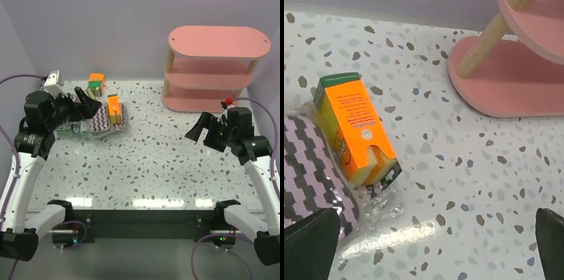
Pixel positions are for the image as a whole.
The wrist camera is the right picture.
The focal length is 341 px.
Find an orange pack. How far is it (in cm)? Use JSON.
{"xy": [355, 130], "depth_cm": 36.7}
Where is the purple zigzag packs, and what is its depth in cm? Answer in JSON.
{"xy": [287, 167], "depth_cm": 33.0}
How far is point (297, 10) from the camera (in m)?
0.55
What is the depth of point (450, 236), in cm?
51.6
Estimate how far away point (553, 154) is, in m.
0.70
